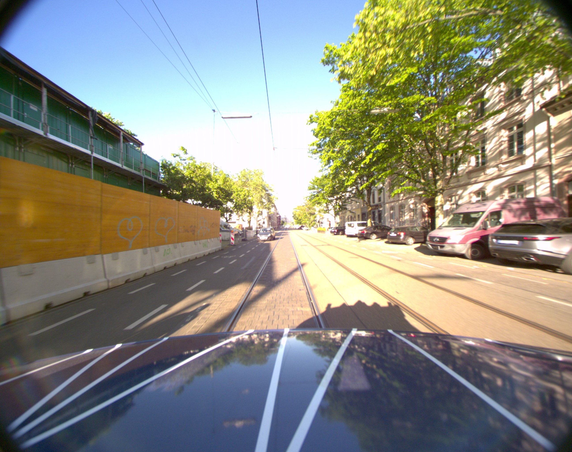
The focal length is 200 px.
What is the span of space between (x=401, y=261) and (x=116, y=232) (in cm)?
1078

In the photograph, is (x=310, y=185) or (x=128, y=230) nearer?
(x=128, y=230)

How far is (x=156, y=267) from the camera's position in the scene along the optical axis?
7903mm

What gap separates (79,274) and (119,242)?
143cm

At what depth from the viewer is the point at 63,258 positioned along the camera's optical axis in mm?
4692

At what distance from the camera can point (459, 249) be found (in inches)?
333

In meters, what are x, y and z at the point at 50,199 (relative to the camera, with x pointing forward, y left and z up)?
(4.40, 5.18, 0.62)

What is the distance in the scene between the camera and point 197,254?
37.6 feet

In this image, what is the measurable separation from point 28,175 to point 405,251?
15.5 m

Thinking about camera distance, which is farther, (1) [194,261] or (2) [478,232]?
(1) [194,261]

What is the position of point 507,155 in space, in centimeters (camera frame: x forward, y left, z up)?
(1285, -1410, 462)

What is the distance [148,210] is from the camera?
24.8ft

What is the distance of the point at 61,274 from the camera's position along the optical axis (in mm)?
4595

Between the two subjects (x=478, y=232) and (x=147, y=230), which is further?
(x=478, y=232)

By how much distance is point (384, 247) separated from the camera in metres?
15.2

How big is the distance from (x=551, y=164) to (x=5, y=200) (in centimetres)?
2037

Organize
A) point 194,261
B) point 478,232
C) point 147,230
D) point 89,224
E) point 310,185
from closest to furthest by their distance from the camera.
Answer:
point 89,224 → point 147,230 → point 478,232 → point 194,261 → point 310,185

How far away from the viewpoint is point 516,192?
12419mm

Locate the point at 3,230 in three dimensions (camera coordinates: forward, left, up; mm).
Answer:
(3678, 5197, -50)

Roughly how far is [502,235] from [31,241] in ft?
42.2

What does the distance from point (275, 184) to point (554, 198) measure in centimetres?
6466

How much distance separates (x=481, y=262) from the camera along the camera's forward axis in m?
8.27

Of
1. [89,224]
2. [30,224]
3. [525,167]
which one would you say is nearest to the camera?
[30,224]
